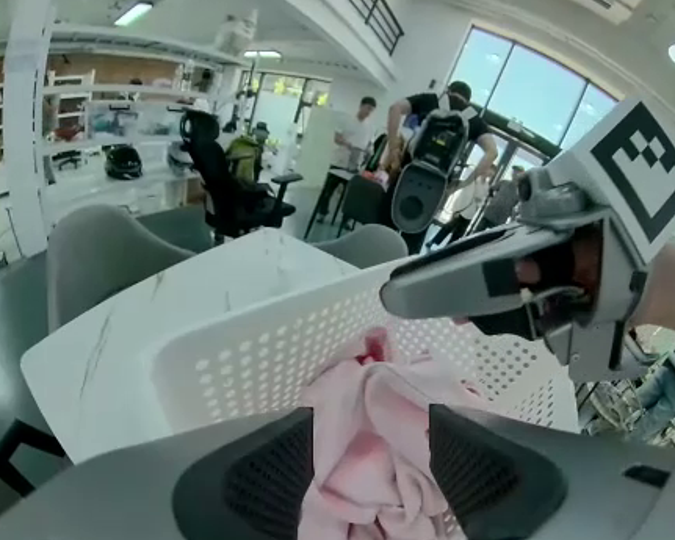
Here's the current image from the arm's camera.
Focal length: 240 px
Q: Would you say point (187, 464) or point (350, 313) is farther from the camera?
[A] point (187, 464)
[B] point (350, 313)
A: B
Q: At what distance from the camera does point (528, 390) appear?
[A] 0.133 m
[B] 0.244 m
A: B
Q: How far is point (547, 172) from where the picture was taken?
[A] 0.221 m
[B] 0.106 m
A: B
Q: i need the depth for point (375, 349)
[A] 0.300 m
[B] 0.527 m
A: A
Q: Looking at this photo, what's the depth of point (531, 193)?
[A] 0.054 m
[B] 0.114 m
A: B
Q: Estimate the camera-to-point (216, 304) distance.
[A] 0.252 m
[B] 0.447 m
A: B
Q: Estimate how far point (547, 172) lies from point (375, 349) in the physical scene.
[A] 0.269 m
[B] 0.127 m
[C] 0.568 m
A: A
